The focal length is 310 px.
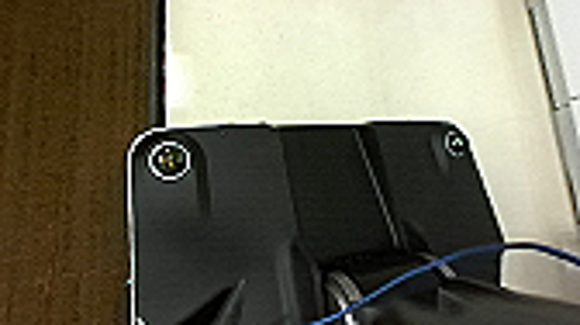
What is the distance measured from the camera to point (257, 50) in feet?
2.819

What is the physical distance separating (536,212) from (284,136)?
43.54 inches

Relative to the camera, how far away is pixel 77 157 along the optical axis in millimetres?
635

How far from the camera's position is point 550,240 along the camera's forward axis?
1131 mm

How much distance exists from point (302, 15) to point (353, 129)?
52.4cm

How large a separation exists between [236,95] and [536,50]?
4.373 ft

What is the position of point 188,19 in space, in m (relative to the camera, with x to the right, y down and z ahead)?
(-0.258, -0.366, 0.798)

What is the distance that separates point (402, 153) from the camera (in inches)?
23.01

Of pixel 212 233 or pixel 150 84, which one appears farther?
pixel 150 84

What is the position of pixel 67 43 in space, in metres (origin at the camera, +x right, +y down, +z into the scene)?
(-0.484, -0.261, 0.683)

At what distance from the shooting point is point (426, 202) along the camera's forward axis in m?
0.575

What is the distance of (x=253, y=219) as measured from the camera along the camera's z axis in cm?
44.7

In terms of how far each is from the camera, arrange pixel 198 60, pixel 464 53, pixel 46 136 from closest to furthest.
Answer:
pixel 46 136 < pixel 198 60 < pixel 464 53

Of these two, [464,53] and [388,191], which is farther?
[464,53]

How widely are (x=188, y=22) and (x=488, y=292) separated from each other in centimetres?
82.4

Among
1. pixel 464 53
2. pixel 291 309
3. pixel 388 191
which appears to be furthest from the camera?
pixel 464 53

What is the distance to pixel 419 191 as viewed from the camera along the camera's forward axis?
1.885 feet

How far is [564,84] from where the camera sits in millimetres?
1233

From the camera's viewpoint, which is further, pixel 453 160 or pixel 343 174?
pixel 453 160

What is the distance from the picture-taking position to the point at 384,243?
0.534 metres

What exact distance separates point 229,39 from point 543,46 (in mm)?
1296

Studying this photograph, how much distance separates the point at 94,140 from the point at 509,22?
1582 millimetres

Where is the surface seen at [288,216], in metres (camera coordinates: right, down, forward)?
(-0.002, 0.078, 0.461)
